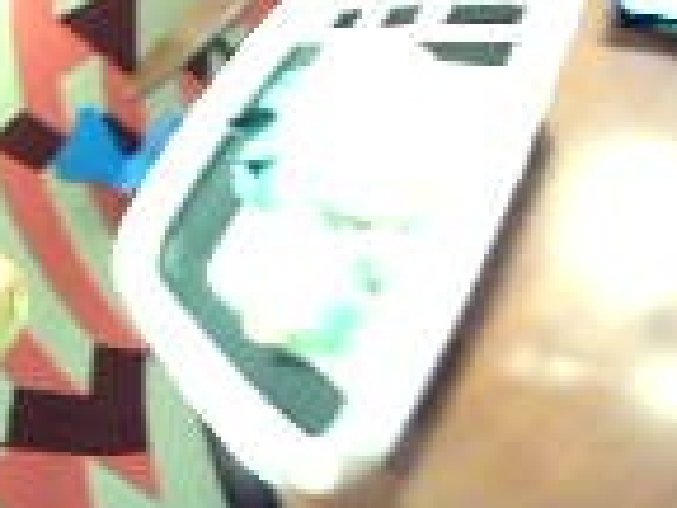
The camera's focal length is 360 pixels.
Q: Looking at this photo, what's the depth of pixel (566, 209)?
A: It's about 239 millimetres away.
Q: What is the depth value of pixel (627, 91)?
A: Somewhere near 226 millimetres.
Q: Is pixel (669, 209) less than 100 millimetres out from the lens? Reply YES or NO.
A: NO.
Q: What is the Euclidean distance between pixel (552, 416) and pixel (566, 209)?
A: Approximately 148 millimetres.
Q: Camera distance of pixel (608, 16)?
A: Close to 243 millimetres.
